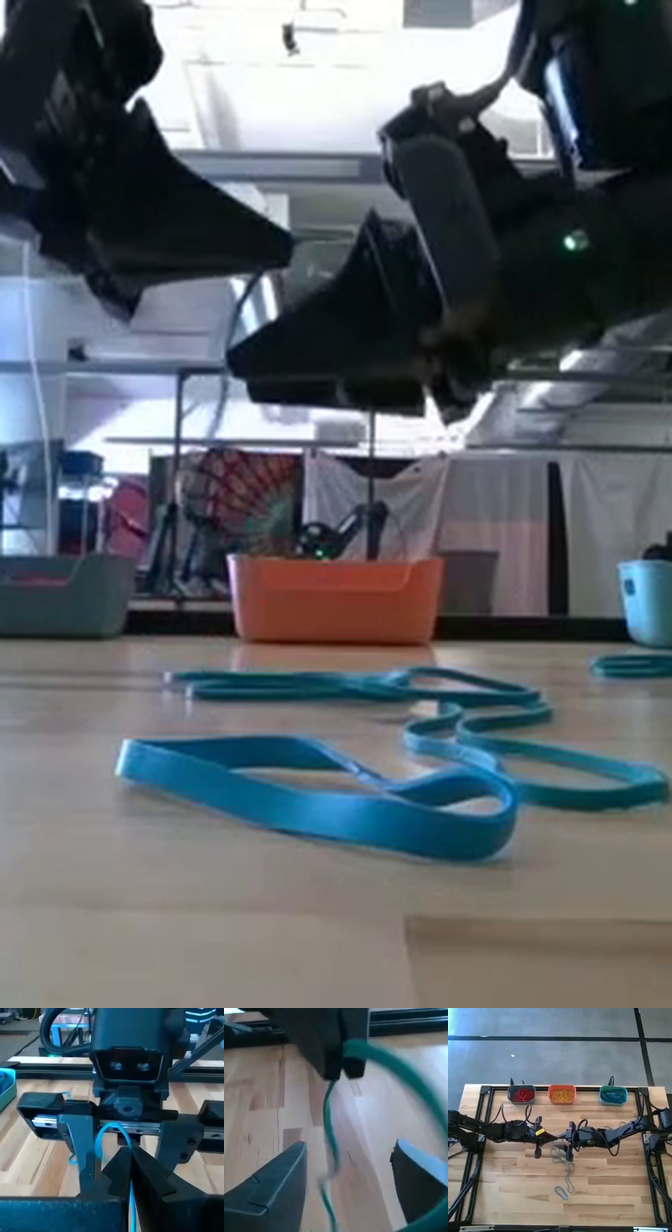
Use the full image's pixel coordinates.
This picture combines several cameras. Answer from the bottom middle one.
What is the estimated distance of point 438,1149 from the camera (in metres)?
0.27

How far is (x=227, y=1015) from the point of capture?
0.53 m

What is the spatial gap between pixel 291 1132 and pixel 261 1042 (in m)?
0.24

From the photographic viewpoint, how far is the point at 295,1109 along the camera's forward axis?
324 millimetres

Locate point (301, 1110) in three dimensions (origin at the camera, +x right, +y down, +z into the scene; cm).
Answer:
(-4.2, -1.2, 32.4)

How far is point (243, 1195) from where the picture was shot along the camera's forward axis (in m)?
0.06

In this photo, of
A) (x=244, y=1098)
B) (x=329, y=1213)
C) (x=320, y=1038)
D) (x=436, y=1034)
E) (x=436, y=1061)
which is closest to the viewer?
(x=320, y=1038)

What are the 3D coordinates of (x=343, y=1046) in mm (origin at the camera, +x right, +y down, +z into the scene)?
(2, -18, 65)

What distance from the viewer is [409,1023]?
1.559ft

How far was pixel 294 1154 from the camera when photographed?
3.48 inches

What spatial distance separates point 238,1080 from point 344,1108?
0.17 metres

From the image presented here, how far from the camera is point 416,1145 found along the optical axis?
0.910 ft

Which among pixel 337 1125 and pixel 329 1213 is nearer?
pixel 329 1213

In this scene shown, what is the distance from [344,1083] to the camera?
36.6 centimetres

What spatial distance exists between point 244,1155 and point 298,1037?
21.7 cm

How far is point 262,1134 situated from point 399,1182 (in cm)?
22.1

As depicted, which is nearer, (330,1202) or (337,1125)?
(330,1202)
